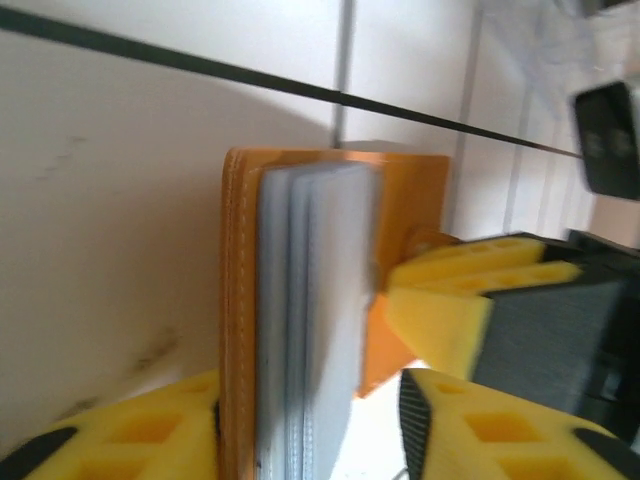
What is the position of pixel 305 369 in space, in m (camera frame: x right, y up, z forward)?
(-0.002, -0.024, 0.074)

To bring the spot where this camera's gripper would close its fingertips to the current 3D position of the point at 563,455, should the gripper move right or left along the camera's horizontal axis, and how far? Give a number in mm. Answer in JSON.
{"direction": "right", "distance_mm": 34}

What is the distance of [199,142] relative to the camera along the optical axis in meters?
0.097

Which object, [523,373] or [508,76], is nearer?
[523,373]

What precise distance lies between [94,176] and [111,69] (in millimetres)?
22

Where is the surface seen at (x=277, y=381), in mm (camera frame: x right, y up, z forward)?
(-7, -25, 70)

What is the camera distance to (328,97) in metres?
0.127

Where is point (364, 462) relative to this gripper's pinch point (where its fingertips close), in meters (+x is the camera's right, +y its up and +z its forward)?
(0.022, -0.076, 0.103)

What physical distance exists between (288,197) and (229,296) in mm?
20

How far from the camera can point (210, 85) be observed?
0.096 meters

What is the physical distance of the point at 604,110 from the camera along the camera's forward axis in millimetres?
138

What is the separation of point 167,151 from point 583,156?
15.7 centimetres

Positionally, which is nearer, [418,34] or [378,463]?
[418,34]

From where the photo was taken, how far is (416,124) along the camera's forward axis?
170 millimetres

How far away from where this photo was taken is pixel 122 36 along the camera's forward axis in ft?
0.263

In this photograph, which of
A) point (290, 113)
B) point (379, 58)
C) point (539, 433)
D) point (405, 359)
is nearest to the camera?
point (539, 433)

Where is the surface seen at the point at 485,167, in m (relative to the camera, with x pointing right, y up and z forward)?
(0.101, 0.045, 0.238)

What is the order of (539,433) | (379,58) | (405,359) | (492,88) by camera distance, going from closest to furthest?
(539,433) → (379,58) → (405,359) → (492,88)

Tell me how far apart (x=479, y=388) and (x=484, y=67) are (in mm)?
189

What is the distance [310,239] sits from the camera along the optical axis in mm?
70

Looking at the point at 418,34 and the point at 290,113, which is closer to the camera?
the point at 290,113

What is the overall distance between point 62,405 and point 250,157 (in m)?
0.070

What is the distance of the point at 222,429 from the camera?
0.069 m

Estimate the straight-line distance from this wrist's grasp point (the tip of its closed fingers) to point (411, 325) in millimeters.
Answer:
58

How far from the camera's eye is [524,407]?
0.071m

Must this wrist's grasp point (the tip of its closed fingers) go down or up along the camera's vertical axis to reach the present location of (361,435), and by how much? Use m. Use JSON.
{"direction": "down", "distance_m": 0.058}

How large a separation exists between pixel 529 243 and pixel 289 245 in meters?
0.130
